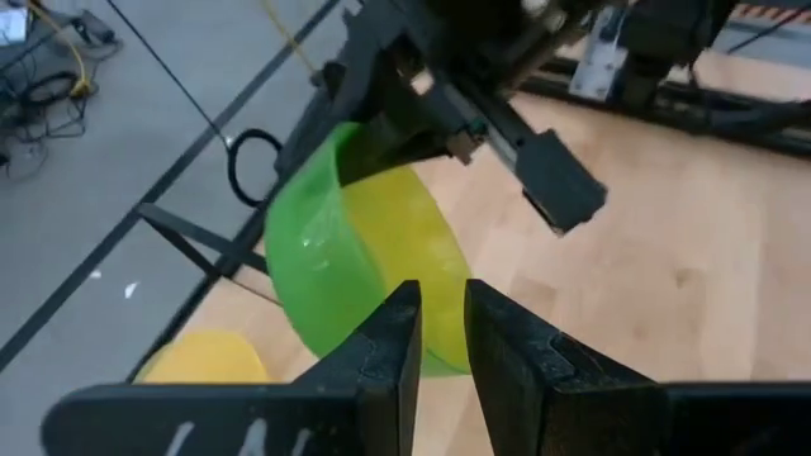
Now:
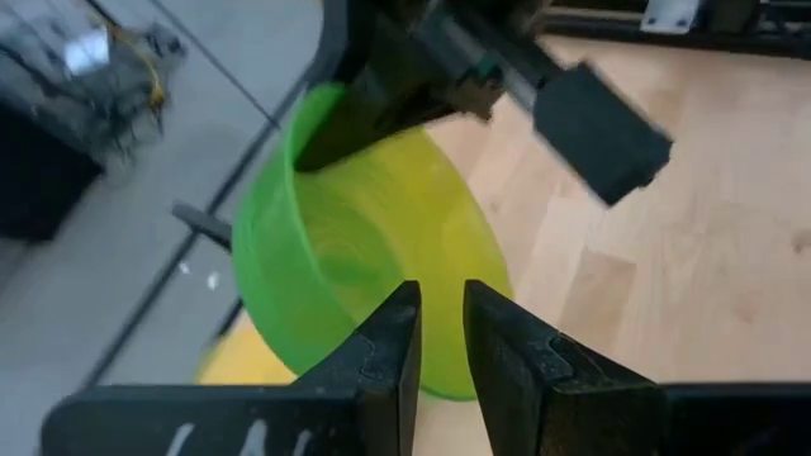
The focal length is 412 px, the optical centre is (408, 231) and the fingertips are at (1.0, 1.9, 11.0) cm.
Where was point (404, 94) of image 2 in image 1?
[410, 137]
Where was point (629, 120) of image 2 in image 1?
[580, 173]
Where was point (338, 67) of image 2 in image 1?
[356, 110]
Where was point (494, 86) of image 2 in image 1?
[480, 139]
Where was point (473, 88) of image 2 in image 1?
[466, 139]
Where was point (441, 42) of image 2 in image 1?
[443, 103]
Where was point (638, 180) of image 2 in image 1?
[581, 217]
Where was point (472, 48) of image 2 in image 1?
[466, 110]
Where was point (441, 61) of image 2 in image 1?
[442, 117]
